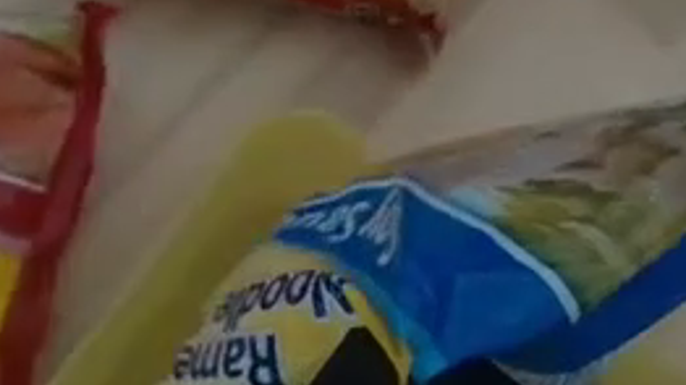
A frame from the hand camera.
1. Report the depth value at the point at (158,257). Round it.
about 25 centimeters
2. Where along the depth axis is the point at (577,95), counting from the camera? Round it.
about 31 centimeters
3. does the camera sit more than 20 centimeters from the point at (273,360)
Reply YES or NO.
NO
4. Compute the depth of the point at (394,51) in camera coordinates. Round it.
about 29 centimeters
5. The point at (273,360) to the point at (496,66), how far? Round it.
about 22 centimeters
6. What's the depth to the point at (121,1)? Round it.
about 28 centimeters
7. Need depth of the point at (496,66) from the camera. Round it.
about 30 centimeters
